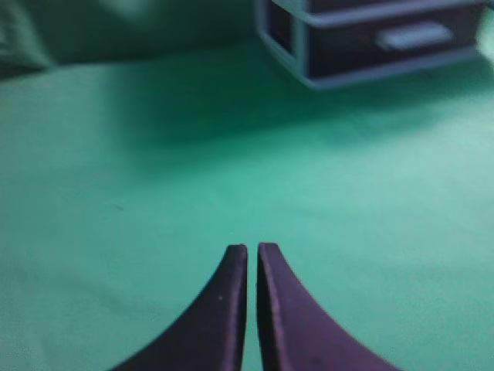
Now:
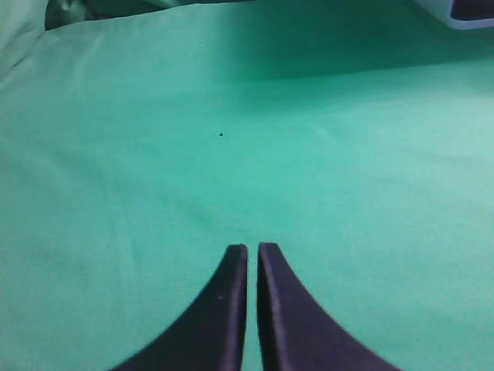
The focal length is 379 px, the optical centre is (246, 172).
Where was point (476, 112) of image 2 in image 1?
[331, 164]
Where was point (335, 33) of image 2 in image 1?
[215, 94]
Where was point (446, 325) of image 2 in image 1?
hidden
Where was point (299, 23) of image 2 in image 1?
[182, 85]
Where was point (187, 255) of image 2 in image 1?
[98, 339]
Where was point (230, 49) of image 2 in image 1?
[118, 114]
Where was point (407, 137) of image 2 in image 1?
[282, 192]
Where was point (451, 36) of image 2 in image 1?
[309, 95]
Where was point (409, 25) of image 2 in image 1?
[275, 85]
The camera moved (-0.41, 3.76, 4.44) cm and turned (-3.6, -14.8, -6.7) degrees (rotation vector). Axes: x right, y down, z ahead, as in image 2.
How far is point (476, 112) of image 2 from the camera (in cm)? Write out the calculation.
In image 1: (331, 164)
Lens distortion: small
With the camera's turn undone = (331, 164) rotated by (3.6, 14.8, 6.7) degrees = (445, 155)
Shift in y = 155 − 112 = 43 px
Pixels from centre = 155 − 172 = -17 px
Depth = (focal length × move down − pixels from centre × move ahead) / shift = (379 × 3.76 − (-17) × 4.44) / 43 = (1425.04 − (-75.48)) / 43 = 1500.52 / 43 = 34.9 cm
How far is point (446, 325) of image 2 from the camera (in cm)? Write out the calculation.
In image 1: hidden, so can't triangulate
Depth by eye ≈ 21.6 cm
